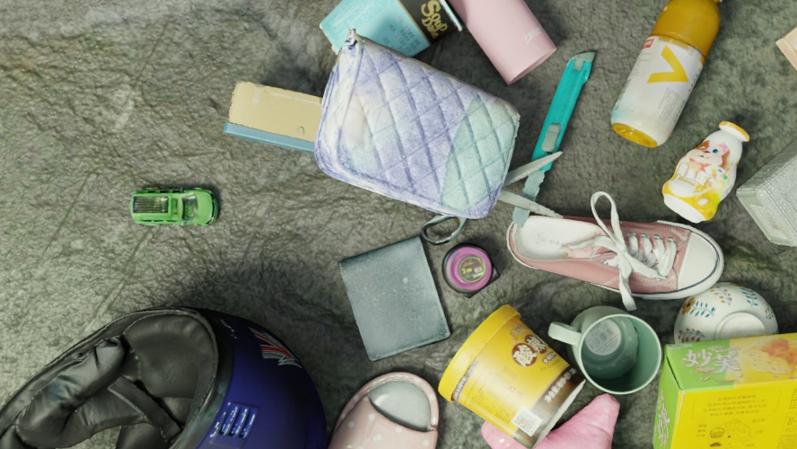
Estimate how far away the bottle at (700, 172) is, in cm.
89.5
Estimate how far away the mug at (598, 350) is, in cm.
87.7
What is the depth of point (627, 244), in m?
0.839
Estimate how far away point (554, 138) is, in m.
0.886
